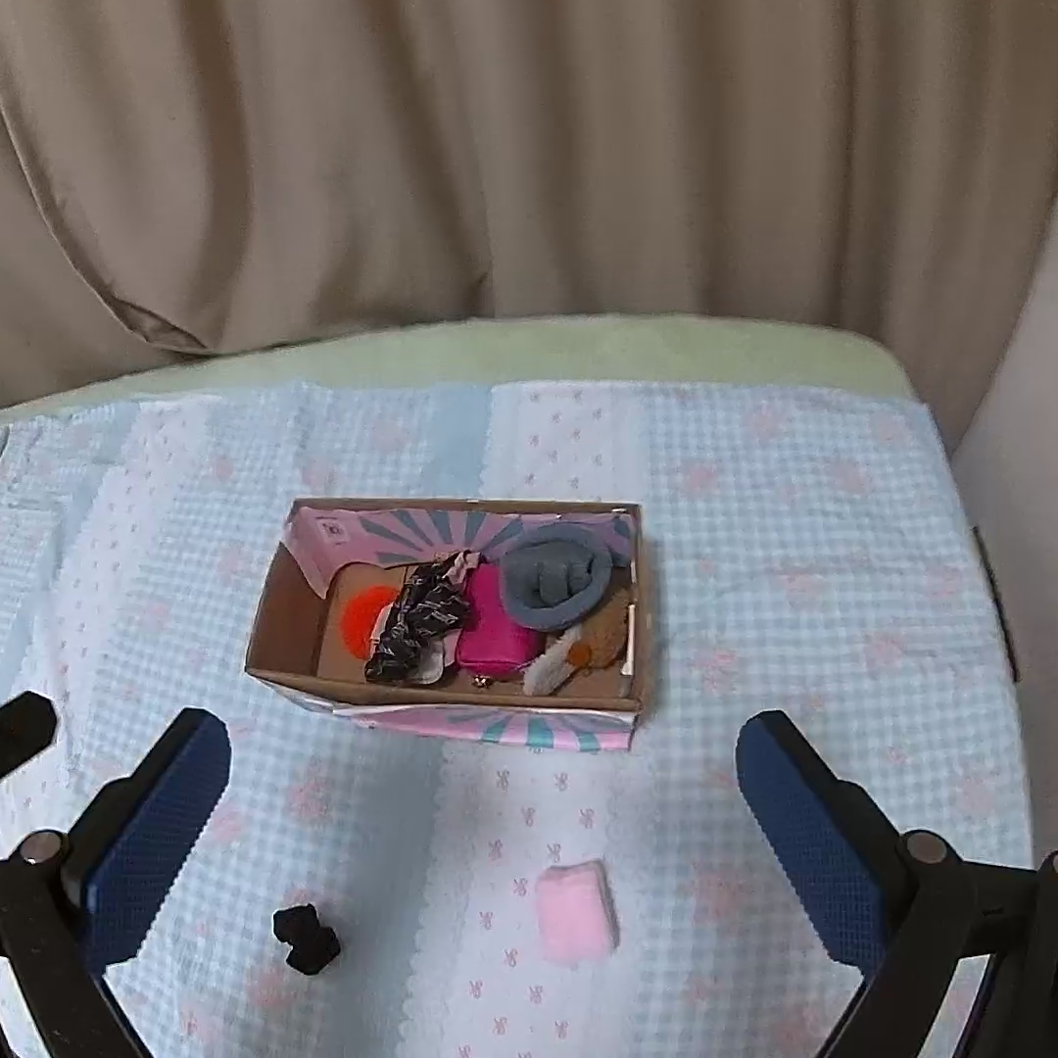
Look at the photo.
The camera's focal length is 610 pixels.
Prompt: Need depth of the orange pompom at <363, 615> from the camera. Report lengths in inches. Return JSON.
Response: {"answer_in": 20.9}

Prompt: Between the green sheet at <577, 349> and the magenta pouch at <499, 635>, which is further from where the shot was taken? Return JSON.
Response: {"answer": "green sheet"}

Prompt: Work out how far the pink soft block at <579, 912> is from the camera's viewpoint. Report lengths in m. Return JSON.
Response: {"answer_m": 0.382}

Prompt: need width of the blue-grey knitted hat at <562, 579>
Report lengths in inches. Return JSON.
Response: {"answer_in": 3.8}

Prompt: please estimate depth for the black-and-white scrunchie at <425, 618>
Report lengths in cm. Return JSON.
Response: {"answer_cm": 48.7}

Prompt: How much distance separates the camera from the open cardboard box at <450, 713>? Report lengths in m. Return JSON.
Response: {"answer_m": 0.449}

